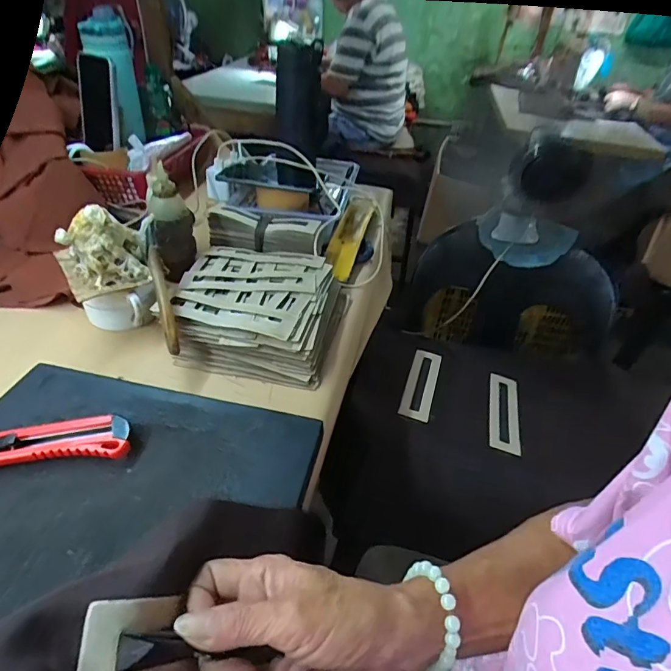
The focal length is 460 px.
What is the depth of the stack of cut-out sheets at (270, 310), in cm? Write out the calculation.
Opposite edges: (172, 304), (348, 304)
Actual span across the view ≈ 21.1 cm
Apparent span = 348 − 172 = 176 px
Depth = focal length × actual span / apparent span = 460 × 21.1 / 176 = 55.1 cm
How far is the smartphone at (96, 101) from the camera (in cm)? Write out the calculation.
Opposite edges: (94, 54), (102, 151)
Actual span across the view ≈ 15.9 cm
Apparent span = √((102 − 94)² + (151 − 54)²) = 97 px
Depth = focal length × actual span / apparent span = 460 × 15.9 / 97 = 75.4 cm
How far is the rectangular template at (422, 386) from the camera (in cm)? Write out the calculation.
Opposite edges: (430, 352), (412, 419)
Actual span across the view ≈ 10.7 cm
Apparent span = √((430 − 412)² + (419 − 352)²) = 69 px
Depth = focal length × actual span / apparent span = 460 × 10.7 / 69 = 71.3 cm
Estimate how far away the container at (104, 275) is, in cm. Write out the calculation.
Opposite edges: (104, 207), (104, 330)
Actual span across the view ≈ 13.6 cm
Apparent span = 330 − 207 = 123 px
Depth = focal length × actual span / apparent span = 460 × 13.6 / 123 = 50.9 cm
